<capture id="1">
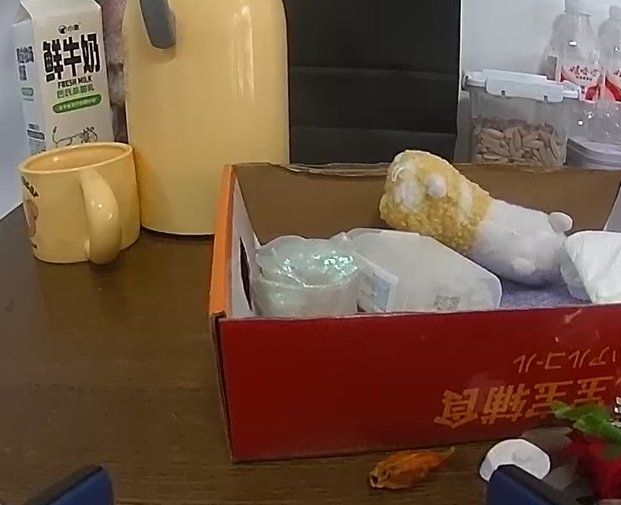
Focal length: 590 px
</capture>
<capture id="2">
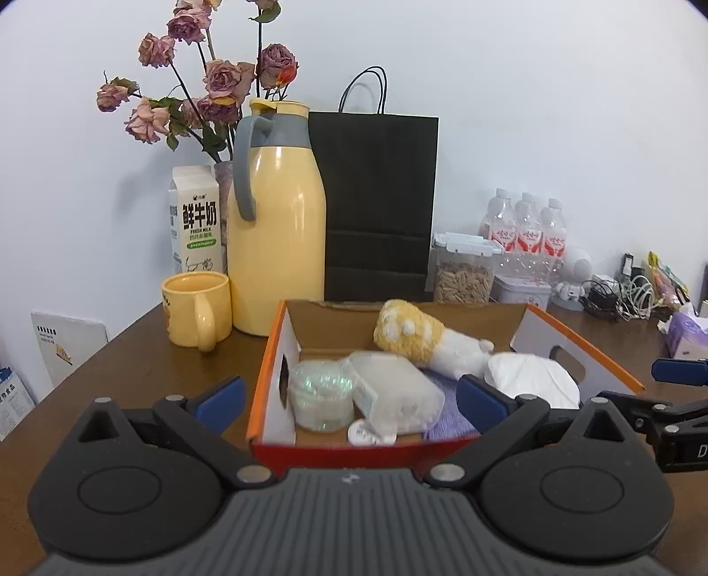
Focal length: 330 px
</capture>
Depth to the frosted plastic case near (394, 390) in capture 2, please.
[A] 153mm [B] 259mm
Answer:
B
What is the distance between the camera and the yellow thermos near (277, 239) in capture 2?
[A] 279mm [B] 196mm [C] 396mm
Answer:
C
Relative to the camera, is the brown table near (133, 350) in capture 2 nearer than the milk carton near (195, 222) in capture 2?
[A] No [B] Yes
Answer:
B
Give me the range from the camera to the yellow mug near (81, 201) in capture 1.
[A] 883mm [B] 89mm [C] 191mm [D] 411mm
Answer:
D
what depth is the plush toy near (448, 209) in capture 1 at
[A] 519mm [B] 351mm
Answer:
B
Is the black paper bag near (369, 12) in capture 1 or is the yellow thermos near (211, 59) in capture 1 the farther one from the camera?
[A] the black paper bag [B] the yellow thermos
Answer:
A
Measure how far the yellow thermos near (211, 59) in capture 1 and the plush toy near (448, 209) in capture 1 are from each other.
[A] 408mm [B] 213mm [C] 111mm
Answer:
B
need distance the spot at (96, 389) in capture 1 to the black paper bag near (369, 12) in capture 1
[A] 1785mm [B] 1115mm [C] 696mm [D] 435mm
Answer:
D
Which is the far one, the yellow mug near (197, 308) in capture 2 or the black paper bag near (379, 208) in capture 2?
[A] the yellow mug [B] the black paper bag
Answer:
B
